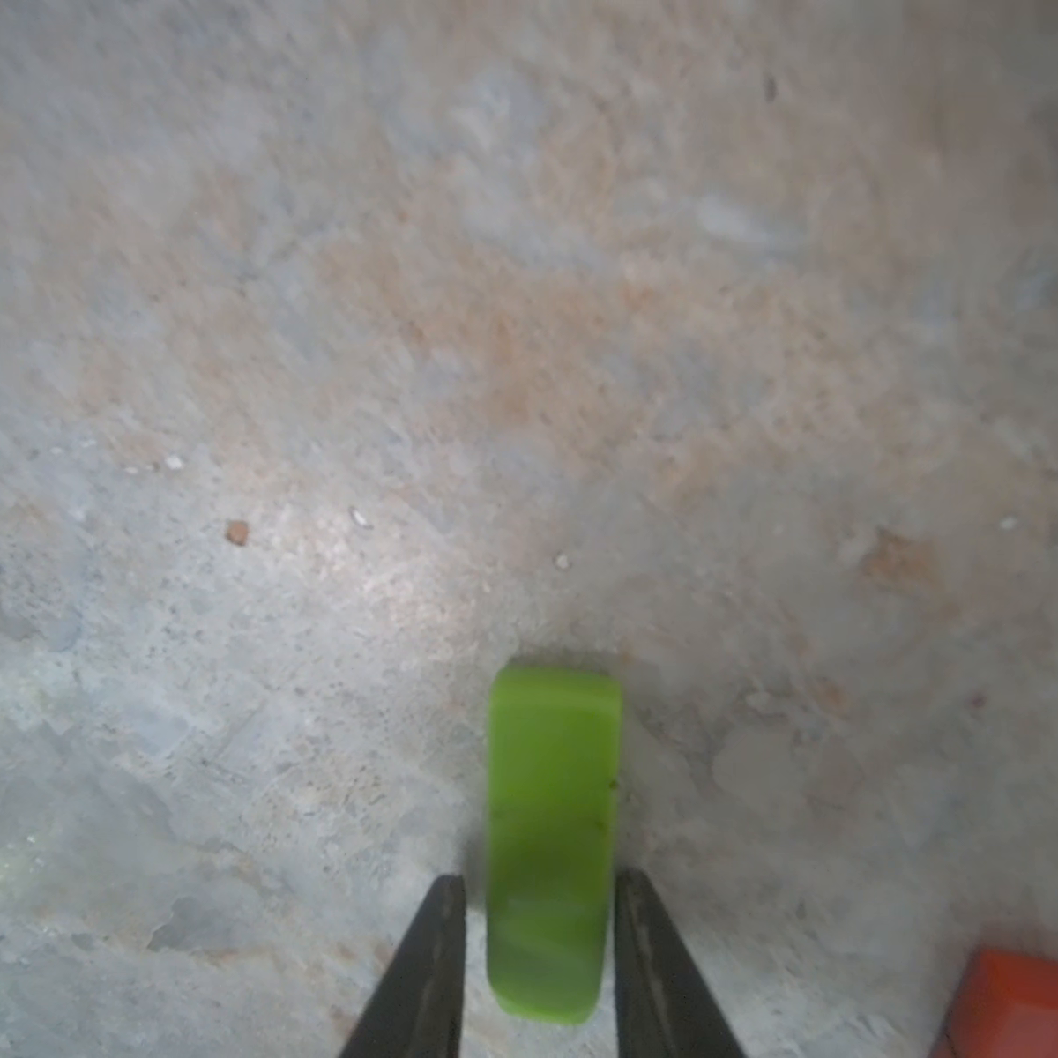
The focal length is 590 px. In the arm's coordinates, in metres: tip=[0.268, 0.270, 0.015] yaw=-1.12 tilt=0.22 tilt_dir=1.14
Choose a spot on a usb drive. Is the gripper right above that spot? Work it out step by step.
Usb drive: pixel (1030, 1007)
Going straight down, the gripper lands at: (542, 899)
Offset right in the picture: about 0.069 m
Offset up in the picture: about -0.004 m
Picture right, in the arm's axes = (cos(yaw), sin(yaw)) = (cos(-1.12), sin(-1.12)) = (0.436, -0.900)
Picture up, in the arm's axes = (-sin(yaw), cos(yaw)) = (0.900, 0.436)
Move = offset right * picture right + offset up * picture up = 0.069 * (0.436, -0.900) + (-0.004) * (0.900, 0.436) = (0.026, -0.064) m
Goal = tip + move = (0.268, 0.270) + (0.026, -0.064) = (0.294, 0.206) m
Distance to move = sqrt(0.026^2 + (-0.064)^2) = 0.069 m
Lined up (within 0.02 m)? 0.069 >= 0.02, so no
